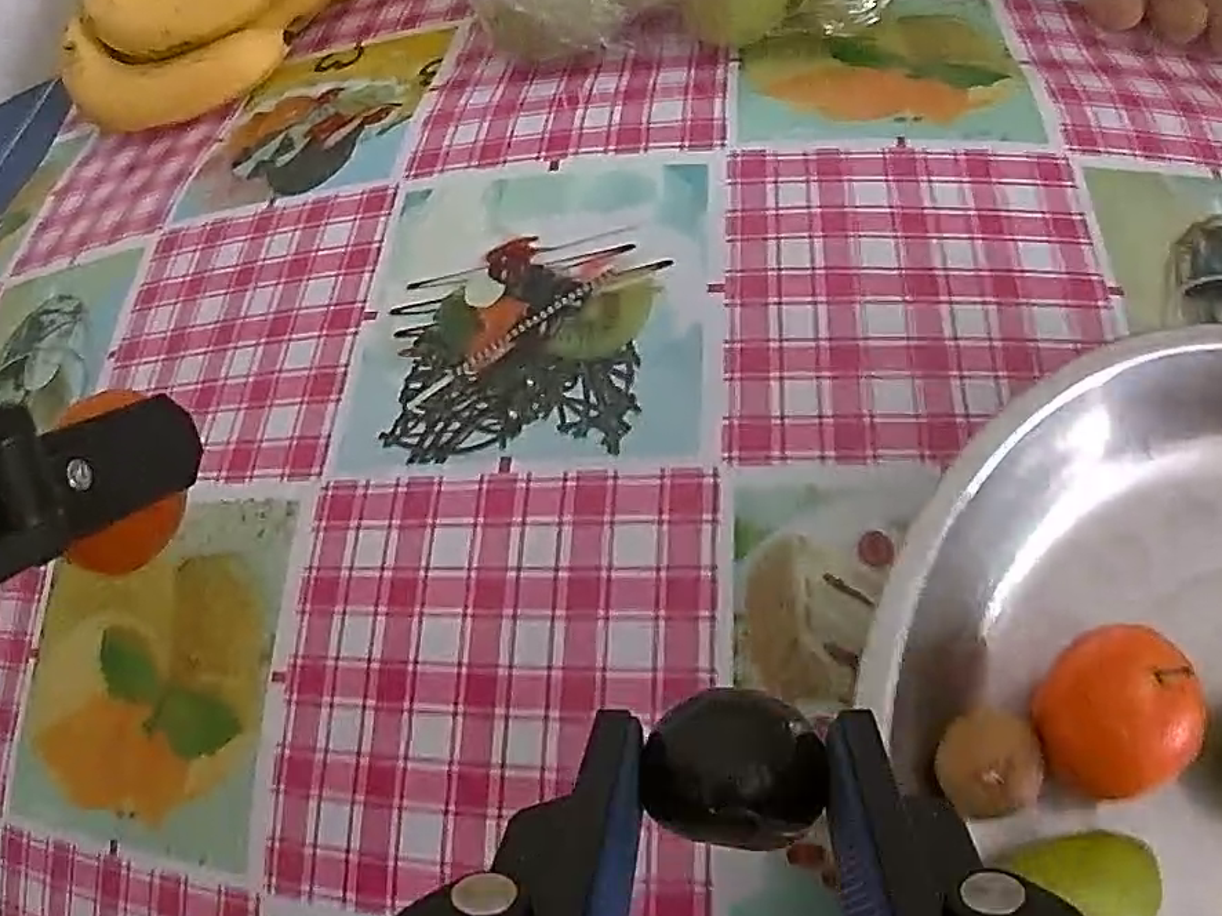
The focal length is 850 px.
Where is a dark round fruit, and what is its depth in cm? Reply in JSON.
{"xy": [731, 769], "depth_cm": 11.2}
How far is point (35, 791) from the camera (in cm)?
20.4
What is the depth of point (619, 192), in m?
0.276
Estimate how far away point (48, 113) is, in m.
0.380
